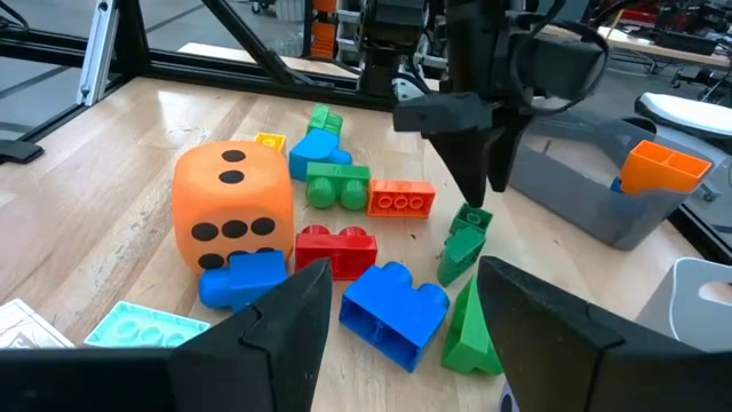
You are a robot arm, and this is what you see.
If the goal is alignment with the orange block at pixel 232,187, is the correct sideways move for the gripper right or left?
Left.
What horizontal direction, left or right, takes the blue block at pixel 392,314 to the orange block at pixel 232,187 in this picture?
Left.
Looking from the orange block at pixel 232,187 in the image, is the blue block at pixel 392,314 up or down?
Down.
